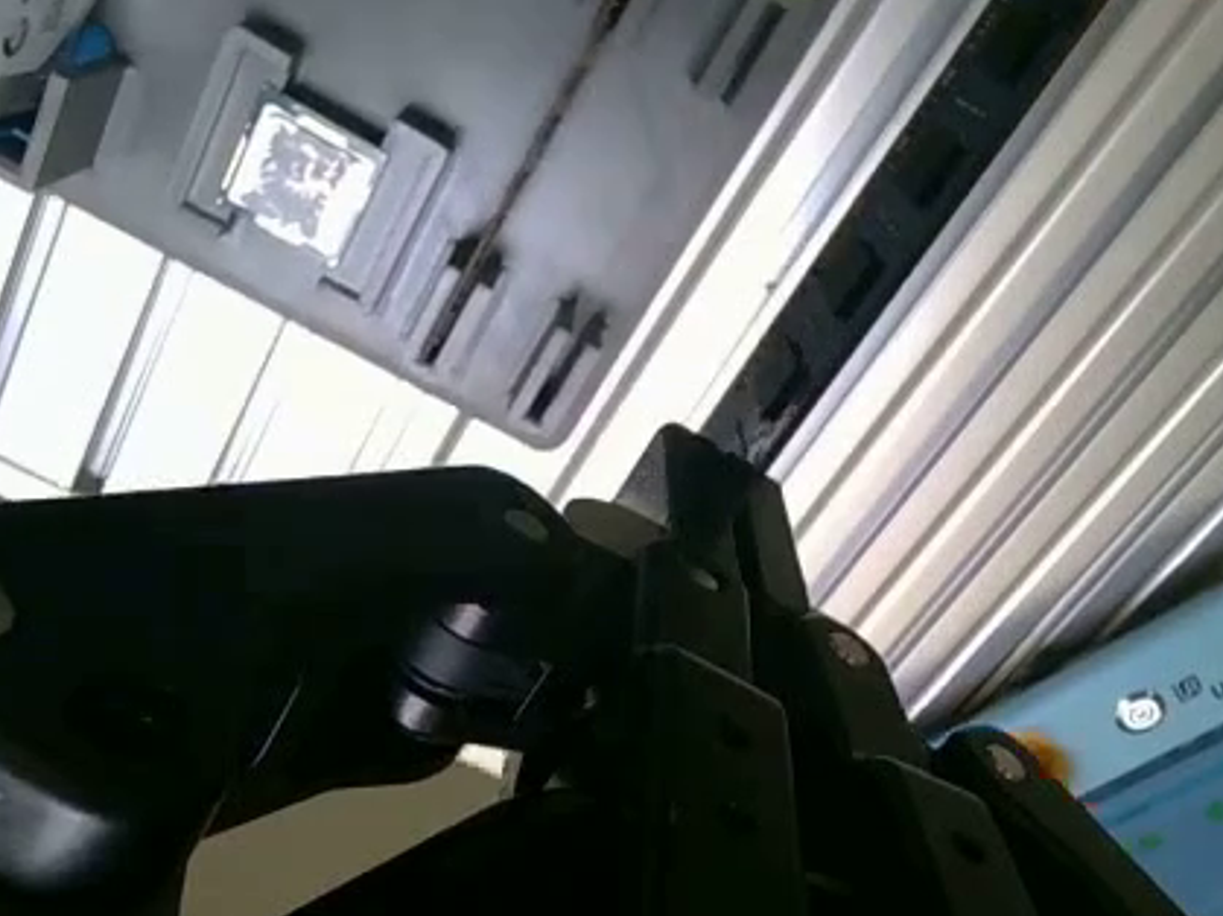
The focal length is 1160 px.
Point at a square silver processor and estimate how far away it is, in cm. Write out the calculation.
Position in the image: (305, 173)
Edge pixels: (239, 144), (360, 209)
Apparent span = sqrt((360 - 239)**2 + (209 - 144)**2) = 137 px
Physical span ~ 3.7 cm
Depth = focal length * physical span / apparent span = 1160 * 3.7 / 137 = 31.3 cm
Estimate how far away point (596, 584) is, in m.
0.11
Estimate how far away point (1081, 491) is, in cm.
39.3
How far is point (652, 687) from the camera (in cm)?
9.2
